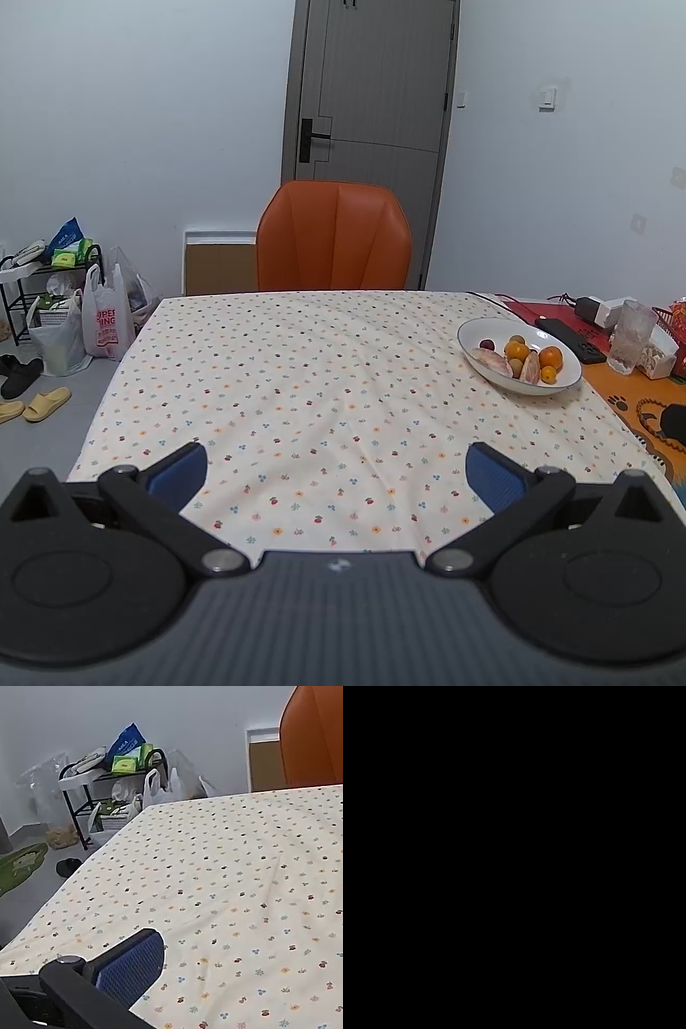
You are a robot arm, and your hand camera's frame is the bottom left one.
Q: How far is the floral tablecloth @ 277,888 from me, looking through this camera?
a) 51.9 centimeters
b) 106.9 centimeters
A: a) 51.9 centimeters
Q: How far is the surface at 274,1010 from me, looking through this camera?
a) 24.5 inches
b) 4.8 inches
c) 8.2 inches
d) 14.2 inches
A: d) 14.2 inches
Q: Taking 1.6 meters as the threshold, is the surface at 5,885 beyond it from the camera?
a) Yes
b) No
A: a) Yes
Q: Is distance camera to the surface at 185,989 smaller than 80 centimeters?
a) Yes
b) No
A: a) Yes
